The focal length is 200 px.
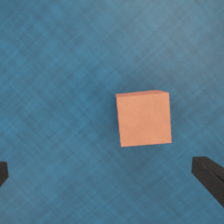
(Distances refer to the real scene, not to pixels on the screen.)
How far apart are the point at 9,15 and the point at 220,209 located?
0.256m

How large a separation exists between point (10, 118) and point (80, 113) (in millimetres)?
65

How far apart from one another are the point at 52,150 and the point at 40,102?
46 millimetres

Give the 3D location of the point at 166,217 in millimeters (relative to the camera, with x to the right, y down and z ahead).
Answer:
(52, 101, 193)

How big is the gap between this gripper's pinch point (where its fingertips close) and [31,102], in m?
0.099

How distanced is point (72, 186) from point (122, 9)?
0.536 feet

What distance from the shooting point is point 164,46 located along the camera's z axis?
16.8 cm

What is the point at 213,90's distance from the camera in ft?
0.571

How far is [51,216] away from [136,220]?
0.274 ft

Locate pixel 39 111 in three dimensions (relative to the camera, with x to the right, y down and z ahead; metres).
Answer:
(-0.066, 0.000, 0.176)

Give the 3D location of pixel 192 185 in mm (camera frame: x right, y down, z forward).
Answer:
(73, 68, 188)

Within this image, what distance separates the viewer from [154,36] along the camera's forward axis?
16.7 cm

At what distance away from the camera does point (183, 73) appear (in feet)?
0.563

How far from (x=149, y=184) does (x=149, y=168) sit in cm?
1.6

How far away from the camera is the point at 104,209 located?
0.192m

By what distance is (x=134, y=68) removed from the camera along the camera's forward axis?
0.560 ft

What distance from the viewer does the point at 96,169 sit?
18.5 cm

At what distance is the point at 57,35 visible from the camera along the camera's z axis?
166mm

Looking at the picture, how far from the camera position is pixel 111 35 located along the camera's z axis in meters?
0.166
